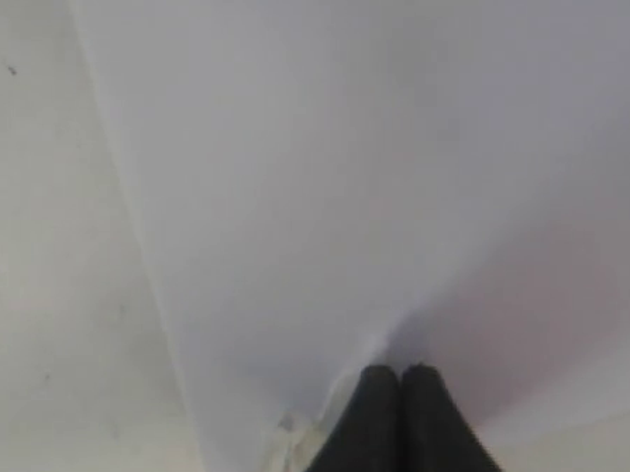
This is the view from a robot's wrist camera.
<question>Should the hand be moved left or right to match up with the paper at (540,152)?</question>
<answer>right</answer>
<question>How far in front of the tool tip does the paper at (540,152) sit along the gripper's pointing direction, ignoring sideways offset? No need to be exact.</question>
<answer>approximately 0.02 meters</answer>
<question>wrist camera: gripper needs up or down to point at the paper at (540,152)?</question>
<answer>up</answer>
